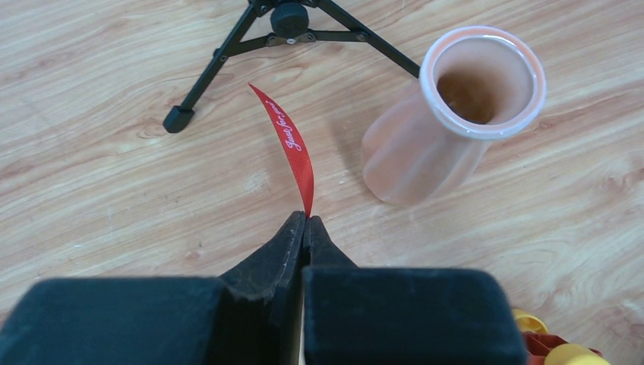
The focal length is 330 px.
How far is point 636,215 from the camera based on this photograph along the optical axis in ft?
0.711

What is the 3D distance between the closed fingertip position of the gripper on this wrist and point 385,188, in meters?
0.054

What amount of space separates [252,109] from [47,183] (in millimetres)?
157

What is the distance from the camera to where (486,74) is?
11.5 centimetres

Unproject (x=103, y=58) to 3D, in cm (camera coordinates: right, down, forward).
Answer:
(-16.6, -9.4, 24.9)

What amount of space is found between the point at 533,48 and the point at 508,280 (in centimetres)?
17.0

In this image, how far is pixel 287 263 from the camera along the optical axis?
8.8cm

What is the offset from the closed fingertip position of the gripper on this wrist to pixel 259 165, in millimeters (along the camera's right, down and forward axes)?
(-36, -29, 81)

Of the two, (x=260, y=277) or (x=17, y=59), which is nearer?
(x=260, y=277)

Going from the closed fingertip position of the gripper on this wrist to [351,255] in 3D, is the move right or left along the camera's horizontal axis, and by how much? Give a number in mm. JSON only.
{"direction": "right", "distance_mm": 28}

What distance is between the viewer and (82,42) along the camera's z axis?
25.2 cm

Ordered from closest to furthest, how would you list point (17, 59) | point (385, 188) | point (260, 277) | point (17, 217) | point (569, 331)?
1. point (260, 277)
2. point (385, 188)
3. point (569, 331)
4. point (17, 217)
5. point (17, 59)

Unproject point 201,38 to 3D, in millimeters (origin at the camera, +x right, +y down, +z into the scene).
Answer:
(-90, -110, 250)

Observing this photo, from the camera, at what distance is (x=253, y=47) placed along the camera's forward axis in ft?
0.726

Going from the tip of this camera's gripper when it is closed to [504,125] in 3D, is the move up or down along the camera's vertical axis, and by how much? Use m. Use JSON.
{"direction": "up", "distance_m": 0.035}

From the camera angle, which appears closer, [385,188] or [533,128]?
[385,188]

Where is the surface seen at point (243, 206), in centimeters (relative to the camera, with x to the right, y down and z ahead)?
(-5.2, 1.8, 22.5)

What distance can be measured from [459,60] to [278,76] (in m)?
0.156

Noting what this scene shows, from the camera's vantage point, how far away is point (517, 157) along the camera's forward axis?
22.6 centimetres

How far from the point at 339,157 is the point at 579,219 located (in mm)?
167

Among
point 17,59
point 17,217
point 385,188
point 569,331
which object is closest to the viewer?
point 385,188

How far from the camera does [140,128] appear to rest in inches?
9.36

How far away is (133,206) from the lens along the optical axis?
22.7cm

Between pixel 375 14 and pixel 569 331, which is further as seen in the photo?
pixel 375 14

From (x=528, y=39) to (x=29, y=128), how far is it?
14.93 inches

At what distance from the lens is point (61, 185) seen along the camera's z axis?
231 millimetres

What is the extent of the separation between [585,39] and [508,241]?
0.541ft
